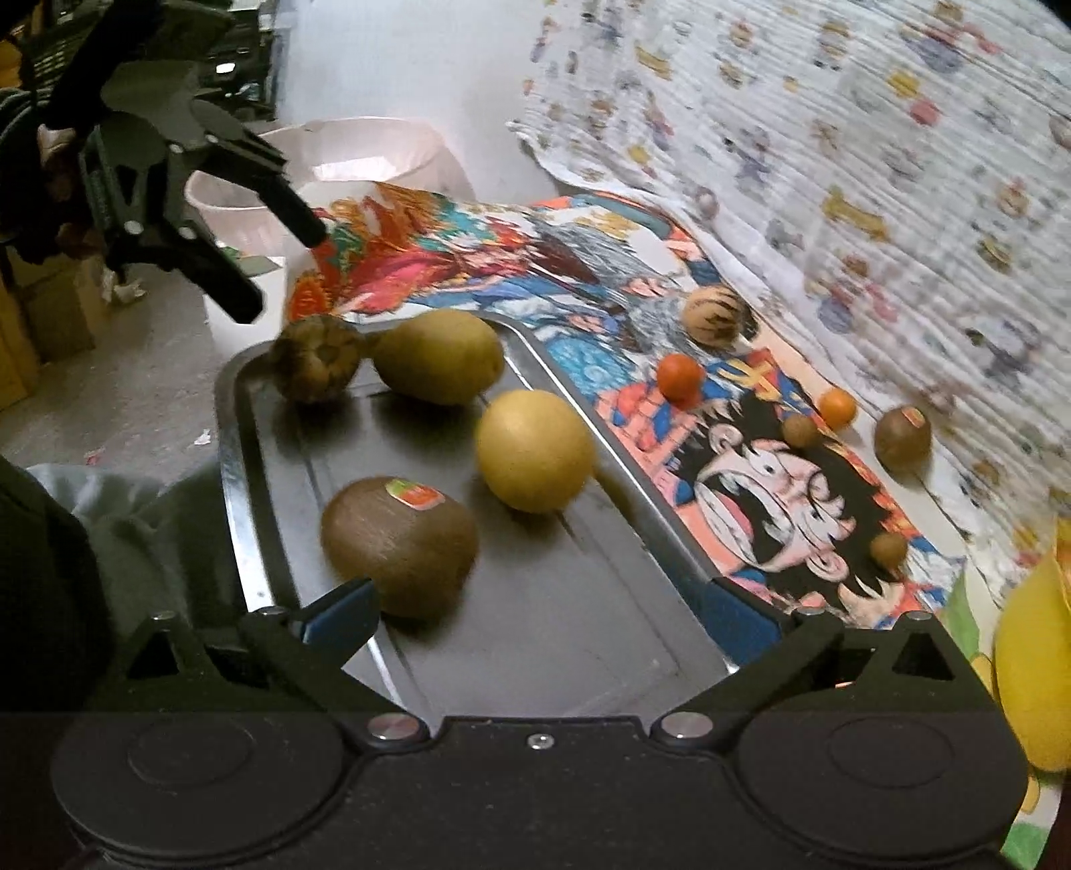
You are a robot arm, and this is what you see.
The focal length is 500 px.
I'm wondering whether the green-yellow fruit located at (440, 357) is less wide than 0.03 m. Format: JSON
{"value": false}
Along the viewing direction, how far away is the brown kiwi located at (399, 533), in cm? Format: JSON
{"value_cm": 17.7}
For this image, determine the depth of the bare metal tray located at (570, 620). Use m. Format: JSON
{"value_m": 0.220}
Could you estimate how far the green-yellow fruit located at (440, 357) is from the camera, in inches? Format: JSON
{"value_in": 9.9}
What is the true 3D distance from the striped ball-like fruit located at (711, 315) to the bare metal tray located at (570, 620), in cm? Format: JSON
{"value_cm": 27.0}
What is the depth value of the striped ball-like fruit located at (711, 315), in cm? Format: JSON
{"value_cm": 37.1}
